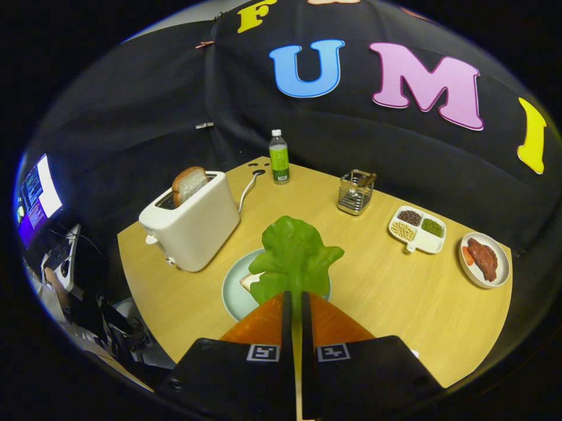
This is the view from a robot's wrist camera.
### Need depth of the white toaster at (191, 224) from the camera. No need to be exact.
0.34 m

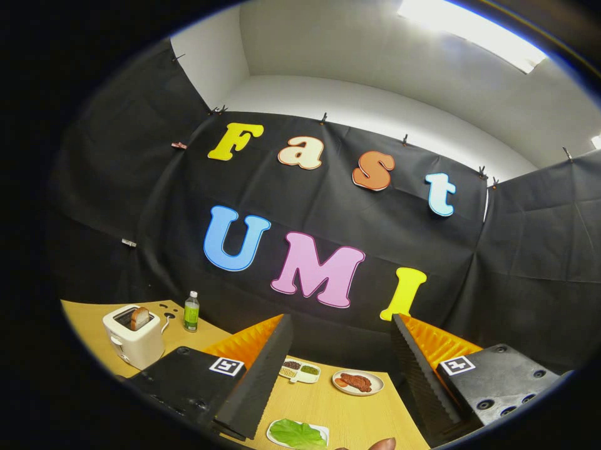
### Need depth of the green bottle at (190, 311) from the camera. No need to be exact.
0.68 m

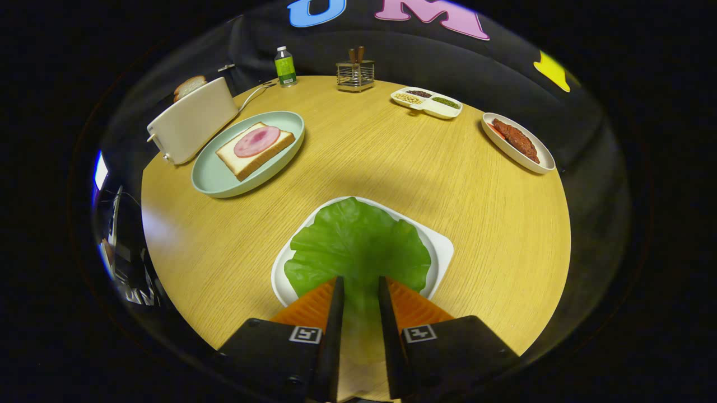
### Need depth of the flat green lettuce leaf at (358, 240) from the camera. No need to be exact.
0.16 m

